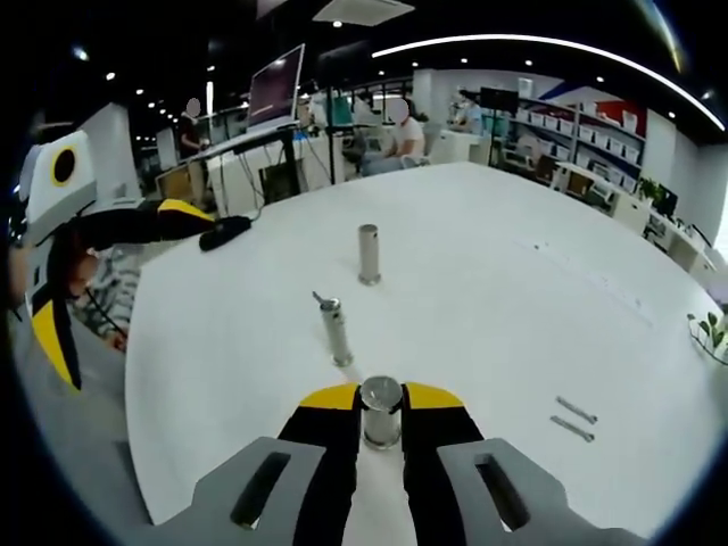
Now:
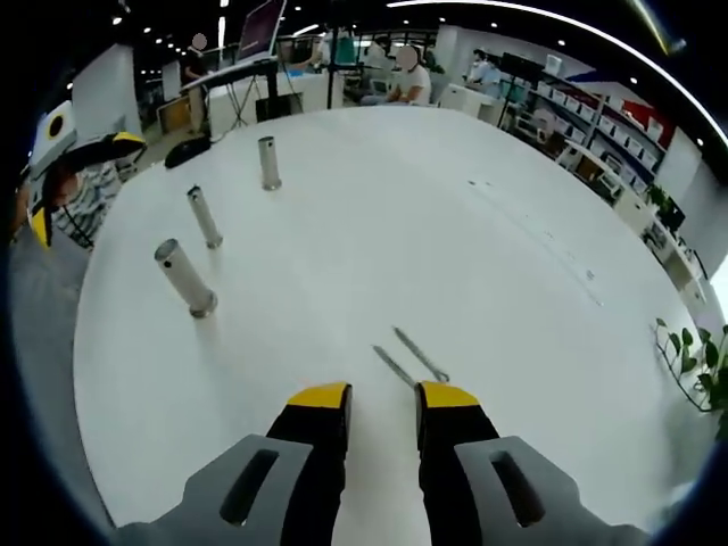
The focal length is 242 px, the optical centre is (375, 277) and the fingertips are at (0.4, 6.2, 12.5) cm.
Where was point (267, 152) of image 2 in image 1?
[370, 244]
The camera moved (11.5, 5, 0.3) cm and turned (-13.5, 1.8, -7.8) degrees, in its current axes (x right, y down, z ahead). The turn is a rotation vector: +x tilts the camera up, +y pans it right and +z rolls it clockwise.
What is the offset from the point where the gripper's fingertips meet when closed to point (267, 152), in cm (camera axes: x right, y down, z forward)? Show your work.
Match in image 1: (370, 244)
Lens distortion: too large to triangulate
Depth: about 22.5 cm
Right of the camera: about -12.0 cm
Down from the camera: about -13.9 cm
From the fingertips = (right, down, depth) - fingertips = (-12.0, -13.9, 22.5) - (0.4, 6.2, 12.5) = (-12.4, -20.1, 10.0) cm
Would closing now pinch that exact spot? no
